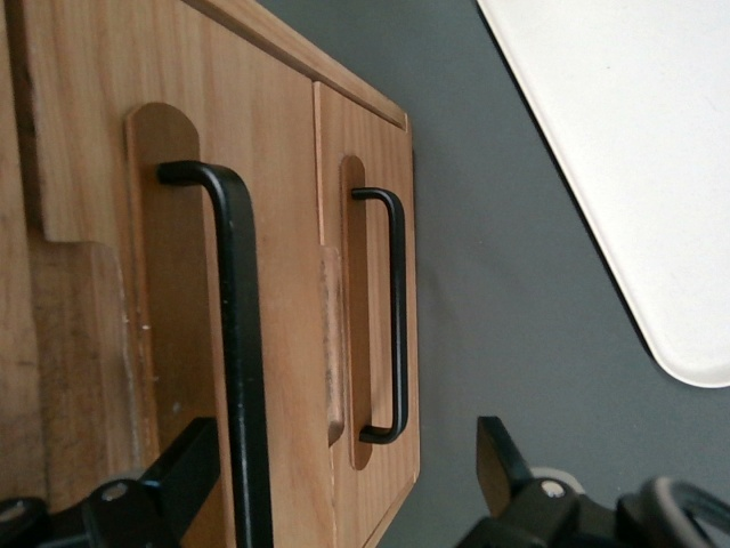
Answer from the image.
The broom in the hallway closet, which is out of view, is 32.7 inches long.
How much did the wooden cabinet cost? Can't tell from the photo.
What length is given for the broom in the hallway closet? The broom's length is given as 32.7 inches.
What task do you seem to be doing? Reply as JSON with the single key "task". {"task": "reaching for a handle on a wooden cabinet, perhaps to open it"}
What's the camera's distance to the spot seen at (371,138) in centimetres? ~30.9 cm
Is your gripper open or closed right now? It's open.
